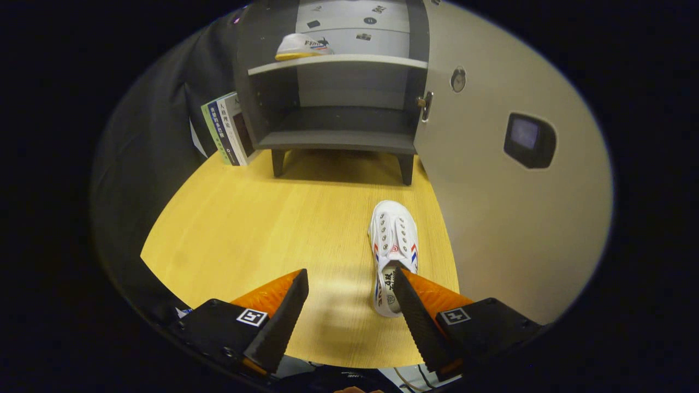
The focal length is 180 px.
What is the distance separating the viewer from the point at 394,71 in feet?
1.266

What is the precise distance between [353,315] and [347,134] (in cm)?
38.6

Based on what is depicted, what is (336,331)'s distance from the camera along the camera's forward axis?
8.14 inches

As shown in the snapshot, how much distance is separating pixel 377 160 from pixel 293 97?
351mm

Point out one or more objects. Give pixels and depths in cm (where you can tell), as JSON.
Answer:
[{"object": "wooden tabletop", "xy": [246, 228], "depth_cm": 33.4}, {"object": "pale shelf", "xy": [338, 59]}, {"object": "shoe cabinet", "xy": [333, 81], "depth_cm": 43.4}]

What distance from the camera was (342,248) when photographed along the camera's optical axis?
311mm

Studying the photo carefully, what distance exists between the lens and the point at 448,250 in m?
0.298

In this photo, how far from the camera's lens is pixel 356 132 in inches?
14.11

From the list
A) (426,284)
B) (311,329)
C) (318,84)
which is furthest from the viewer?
(318,84)

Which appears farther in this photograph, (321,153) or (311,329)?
(321,153)

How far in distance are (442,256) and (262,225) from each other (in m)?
0.368

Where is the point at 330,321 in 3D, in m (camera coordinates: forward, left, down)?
(0.218, 0.036, 0.210)

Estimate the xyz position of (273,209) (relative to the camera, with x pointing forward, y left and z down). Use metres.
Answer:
(0.373, 0.179, 0.016)

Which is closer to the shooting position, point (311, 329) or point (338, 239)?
point (311, 329)

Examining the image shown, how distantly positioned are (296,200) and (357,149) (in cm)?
18.8

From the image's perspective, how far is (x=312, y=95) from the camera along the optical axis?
0.476m

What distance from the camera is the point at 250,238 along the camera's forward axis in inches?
12.58

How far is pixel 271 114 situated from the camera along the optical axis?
352 mm
